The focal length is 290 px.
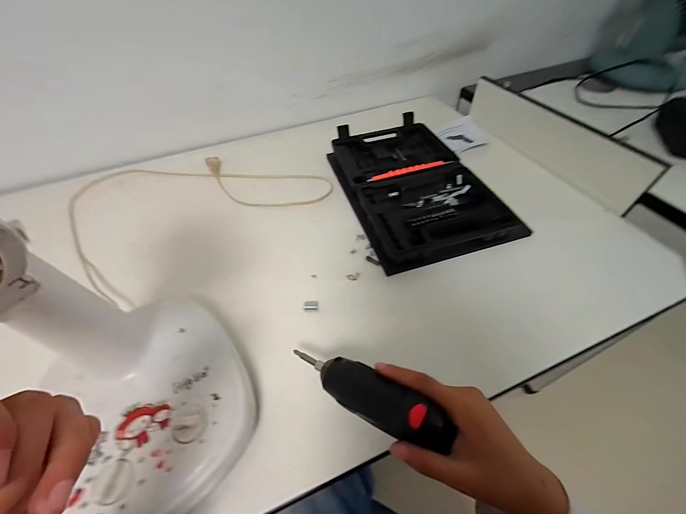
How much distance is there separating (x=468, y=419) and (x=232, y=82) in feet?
2.515

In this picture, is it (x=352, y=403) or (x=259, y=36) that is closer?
(x=352, y=403)

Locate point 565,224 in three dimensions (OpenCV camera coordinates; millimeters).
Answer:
(456, -66, 597)

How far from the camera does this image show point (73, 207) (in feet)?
1.789

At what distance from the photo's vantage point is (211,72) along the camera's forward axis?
63.8cm

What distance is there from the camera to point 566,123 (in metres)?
0.511

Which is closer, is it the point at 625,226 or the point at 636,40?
the point at 625,226

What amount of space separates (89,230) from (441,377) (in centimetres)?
116.2

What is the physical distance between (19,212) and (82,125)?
187mm

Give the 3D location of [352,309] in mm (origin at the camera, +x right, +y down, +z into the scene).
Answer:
(13, 71, 394)

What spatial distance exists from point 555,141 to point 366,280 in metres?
0.450

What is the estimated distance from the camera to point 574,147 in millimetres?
507

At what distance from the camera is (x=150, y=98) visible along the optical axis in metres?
0.600

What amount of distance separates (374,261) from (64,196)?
2.197 feet

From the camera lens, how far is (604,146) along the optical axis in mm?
461

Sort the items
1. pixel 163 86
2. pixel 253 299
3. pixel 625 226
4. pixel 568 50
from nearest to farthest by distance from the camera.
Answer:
pixel 253 299 < pixel 625 226 < pixel 163 86 < pixel 568 50

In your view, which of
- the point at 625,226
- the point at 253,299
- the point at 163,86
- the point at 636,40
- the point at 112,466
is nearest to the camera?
the point at 112,466

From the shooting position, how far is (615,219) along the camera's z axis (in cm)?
48.7

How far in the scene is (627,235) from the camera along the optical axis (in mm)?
490

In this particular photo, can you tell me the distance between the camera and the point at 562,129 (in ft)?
1.707

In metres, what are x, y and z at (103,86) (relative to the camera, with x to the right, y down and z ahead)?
(-0.447, -0.318, 0.544)

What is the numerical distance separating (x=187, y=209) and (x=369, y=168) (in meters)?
0.351

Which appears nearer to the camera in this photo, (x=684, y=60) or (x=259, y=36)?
(x=259, y=36)
